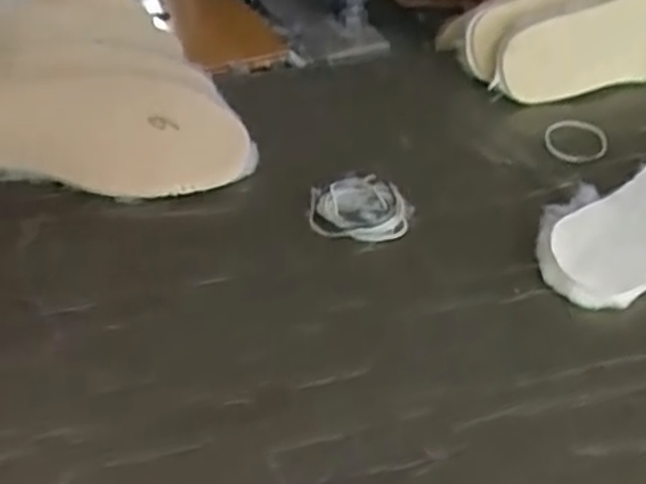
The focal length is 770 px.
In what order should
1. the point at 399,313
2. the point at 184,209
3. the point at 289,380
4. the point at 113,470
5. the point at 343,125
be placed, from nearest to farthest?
the point at 113,470 < the point at 289,380 < the point at 399,313 < the point at 184,209 < the point at 343,125

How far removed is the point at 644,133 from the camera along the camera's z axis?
1.980 feet

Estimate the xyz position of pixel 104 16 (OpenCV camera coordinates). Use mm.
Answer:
(-174, -179, 613)

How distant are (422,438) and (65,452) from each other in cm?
17.5

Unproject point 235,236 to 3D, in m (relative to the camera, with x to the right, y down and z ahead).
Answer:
(-0.056, -0.004, 0.498)

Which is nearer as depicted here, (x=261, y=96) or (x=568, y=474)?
(x=568, y=474)

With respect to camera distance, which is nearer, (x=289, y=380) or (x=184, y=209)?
(x=289, y=380)

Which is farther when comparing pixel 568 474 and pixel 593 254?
pixel 593 254

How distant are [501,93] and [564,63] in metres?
0.056

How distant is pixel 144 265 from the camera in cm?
47.5

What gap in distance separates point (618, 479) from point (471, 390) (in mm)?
84

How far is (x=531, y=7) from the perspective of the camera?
64.2cm

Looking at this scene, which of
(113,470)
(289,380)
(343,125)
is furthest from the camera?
(343,125)

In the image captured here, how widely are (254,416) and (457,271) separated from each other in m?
0.166

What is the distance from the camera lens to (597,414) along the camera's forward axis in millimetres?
410

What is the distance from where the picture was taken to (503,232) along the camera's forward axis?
517 mm

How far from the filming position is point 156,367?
421mm

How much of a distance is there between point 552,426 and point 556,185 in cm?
20.6

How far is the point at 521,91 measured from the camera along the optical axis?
63.2 cm

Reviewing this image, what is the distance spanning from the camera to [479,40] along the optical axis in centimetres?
64.1

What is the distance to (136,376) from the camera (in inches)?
16.38

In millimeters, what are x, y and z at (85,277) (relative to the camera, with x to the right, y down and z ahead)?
(-143, 21, 468)

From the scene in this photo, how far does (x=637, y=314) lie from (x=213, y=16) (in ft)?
1.774
